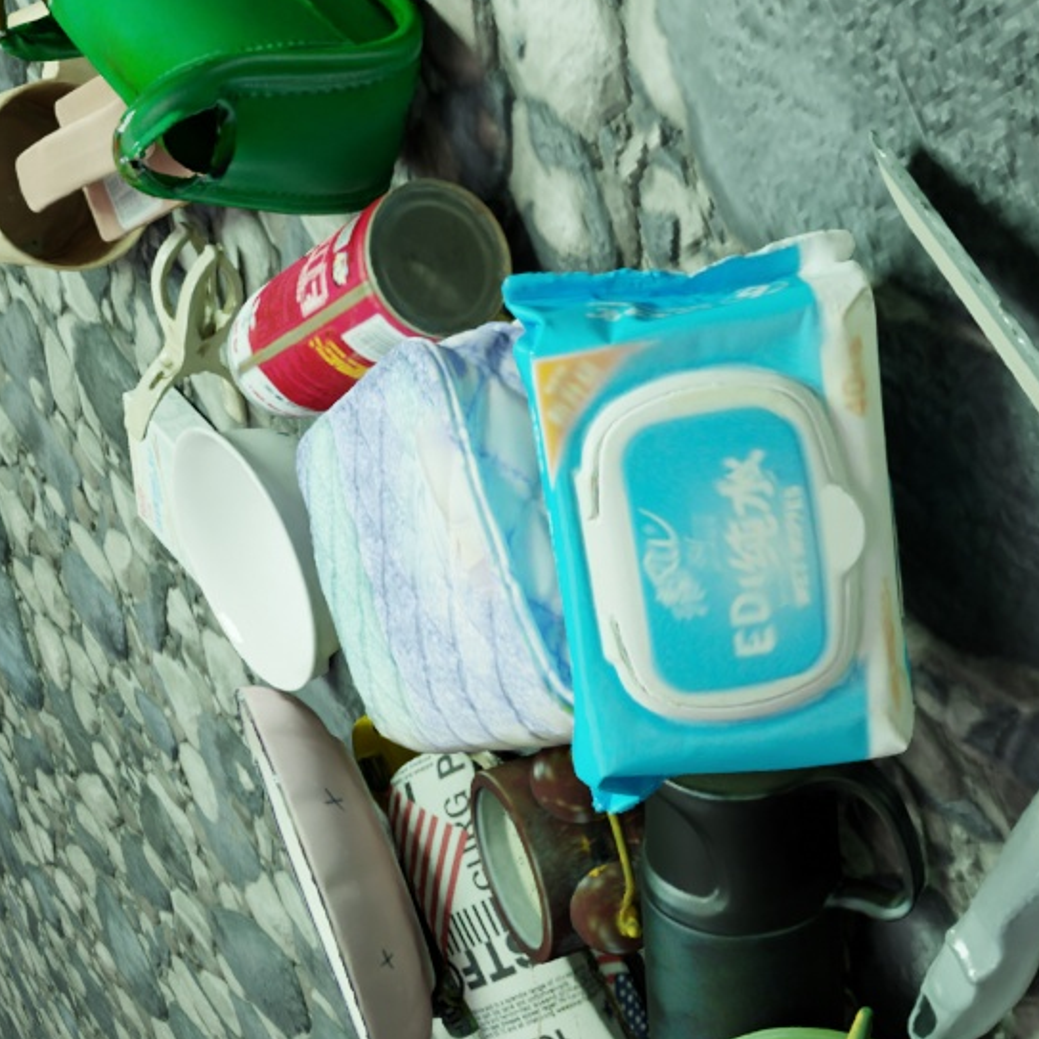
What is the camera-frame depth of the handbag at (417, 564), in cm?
58.3
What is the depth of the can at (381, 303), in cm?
61.8
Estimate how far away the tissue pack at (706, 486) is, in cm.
45.1
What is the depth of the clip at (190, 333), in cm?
79.6
